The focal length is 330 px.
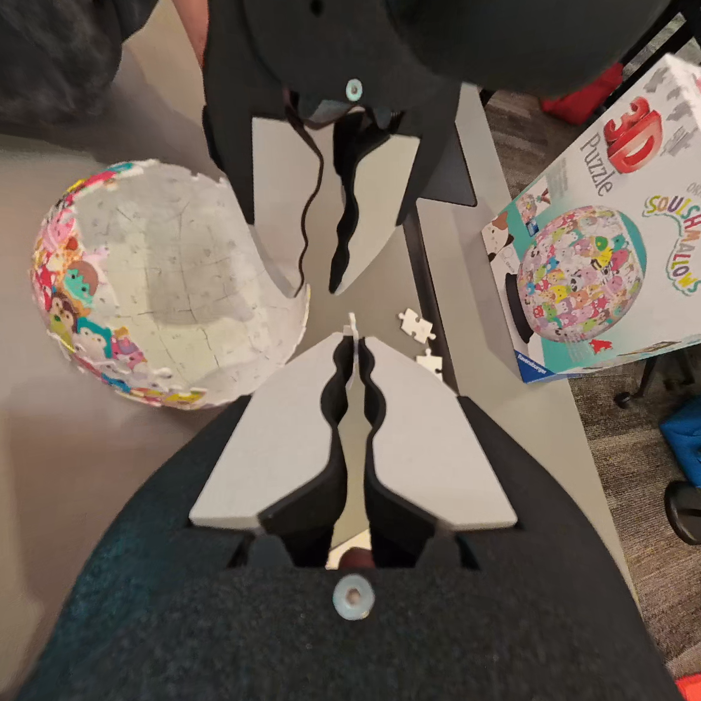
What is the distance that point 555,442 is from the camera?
0.342 m

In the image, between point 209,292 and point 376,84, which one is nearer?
point 376,84

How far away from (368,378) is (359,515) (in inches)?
7.54

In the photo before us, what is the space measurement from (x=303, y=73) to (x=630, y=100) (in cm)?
29.0

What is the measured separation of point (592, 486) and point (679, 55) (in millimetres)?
4497

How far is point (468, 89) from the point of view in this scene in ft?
1.644

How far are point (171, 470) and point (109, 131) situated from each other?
0.335 m

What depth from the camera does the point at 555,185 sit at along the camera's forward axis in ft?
1.036

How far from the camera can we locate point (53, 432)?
20.6 centimetres

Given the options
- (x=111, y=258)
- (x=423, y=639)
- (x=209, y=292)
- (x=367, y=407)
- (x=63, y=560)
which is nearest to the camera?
(x=423, y=639)

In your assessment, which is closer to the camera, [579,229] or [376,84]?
[376,84]

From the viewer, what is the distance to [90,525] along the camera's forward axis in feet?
0.644

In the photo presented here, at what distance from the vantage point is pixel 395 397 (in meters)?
0.093

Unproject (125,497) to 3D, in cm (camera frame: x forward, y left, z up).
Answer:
(20.6, 14.0, -9.3)

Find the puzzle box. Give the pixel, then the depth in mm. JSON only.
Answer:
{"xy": [630, 236], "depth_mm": 259}

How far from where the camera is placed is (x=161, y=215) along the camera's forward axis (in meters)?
0.147

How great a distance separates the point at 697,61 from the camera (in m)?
3.017

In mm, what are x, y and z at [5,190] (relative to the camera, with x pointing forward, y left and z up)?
(244, 240, 110)
